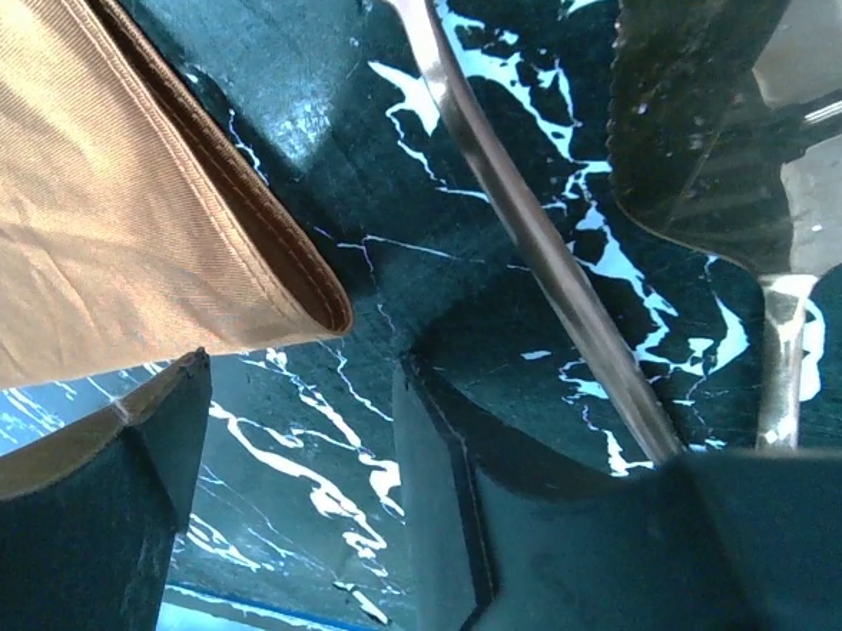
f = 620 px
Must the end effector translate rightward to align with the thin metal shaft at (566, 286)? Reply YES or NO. YES.
